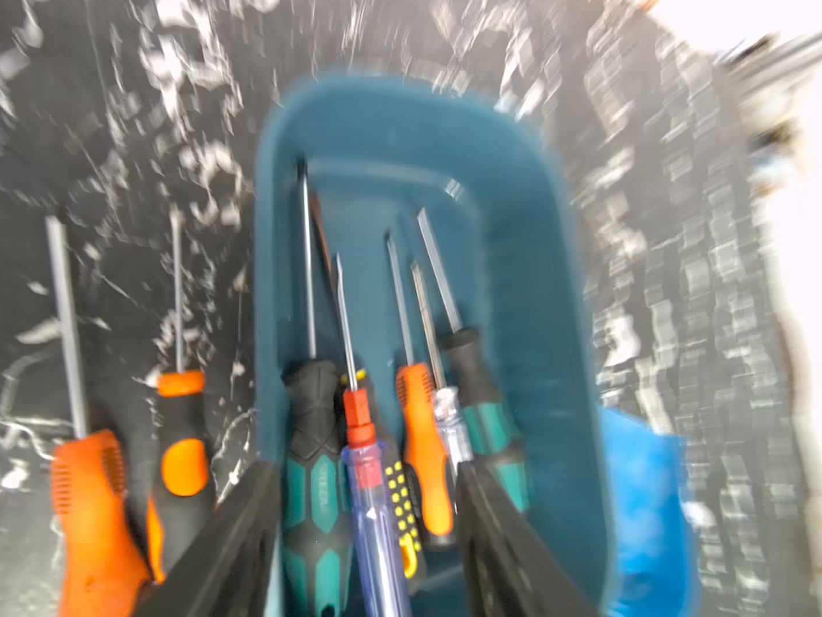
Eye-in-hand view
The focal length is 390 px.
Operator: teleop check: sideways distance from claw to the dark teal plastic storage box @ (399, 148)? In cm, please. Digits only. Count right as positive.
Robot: 1.7
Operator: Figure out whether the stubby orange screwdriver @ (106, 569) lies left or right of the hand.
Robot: left
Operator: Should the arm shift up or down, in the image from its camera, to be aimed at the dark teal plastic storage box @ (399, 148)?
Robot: up
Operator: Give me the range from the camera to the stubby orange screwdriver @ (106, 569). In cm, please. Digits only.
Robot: 14.0
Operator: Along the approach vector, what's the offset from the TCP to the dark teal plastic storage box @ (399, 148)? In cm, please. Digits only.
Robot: 16.6
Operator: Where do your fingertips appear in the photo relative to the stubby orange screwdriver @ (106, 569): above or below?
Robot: above
